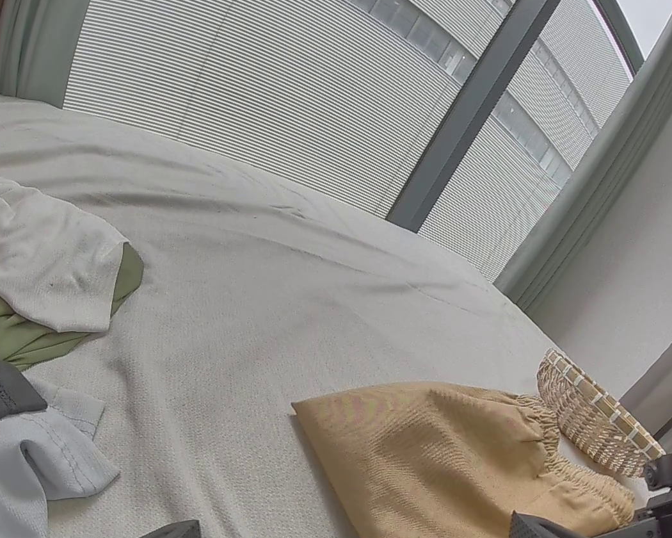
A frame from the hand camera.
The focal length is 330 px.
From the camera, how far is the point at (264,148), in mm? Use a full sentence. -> The camera sees the point at (264,148) at a depth of 1196 millimetres.
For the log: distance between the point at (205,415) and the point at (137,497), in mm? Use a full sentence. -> Going straight from the point at (205,415) to the point at (137,497) covers 71 millimetres.
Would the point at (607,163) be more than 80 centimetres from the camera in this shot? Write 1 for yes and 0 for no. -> 1
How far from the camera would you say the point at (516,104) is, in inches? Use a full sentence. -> From where the picture was taken, the point at (516,104) is about 52.5 inches away.
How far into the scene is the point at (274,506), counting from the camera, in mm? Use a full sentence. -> In this image, the depth of the point at (274,506) is roughly 157 millimetres.
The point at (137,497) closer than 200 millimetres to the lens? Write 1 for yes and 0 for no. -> 1
